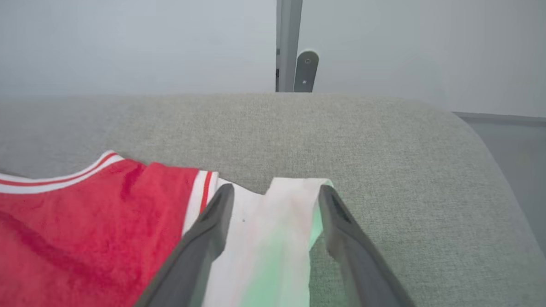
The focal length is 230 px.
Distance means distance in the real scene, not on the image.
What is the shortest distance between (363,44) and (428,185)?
31.4 centimetres

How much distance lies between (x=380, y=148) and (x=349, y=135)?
32 millimetres

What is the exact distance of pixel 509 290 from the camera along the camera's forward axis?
0.157 metres

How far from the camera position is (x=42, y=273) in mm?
143

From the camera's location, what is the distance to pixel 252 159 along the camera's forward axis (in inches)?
8.01

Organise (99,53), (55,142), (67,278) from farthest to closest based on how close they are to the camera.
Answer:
(99,53), (55,142), (67,278)

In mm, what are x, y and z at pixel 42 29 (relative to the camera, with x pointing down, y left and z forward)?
(-182, 337, 310)

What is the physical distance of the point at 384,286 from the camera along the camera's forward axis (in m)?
0.063

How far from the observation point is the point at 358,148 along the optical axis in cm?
21.8

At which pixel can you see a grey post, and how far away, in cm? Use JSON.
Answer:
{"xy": [289, 37], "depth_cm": 39.5}

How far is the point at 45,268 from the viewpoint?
0.144 m

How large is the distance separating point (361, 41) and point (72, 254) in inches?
18.87

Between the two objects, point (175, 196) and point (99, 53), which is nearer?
point (175, 196)

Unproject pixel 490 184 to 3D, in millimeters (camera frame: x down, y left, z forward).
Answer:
(29, -203, 206)

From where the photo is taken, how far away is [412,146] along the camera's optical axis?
22.6 centimetres

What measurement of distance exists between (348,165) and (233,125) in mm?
117

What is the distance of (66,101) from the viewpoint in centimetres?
24.5
